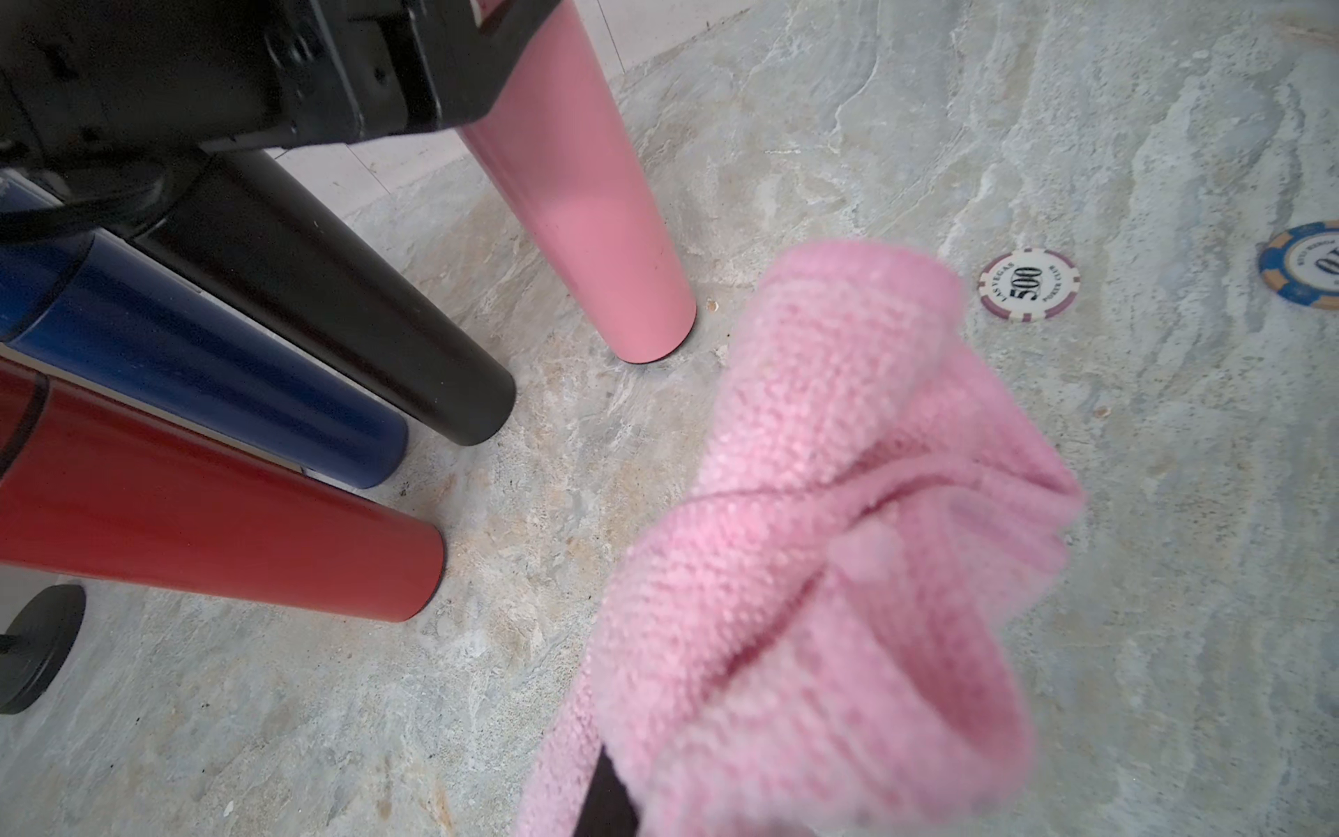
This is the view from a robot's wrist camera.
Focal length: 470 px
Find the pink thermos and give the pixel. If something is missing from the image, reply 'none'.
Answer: 578,203
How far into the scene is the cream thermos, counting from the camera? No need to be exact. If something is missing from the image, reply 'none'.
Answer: none
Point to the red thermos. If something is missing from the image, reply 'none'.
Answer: 217,506
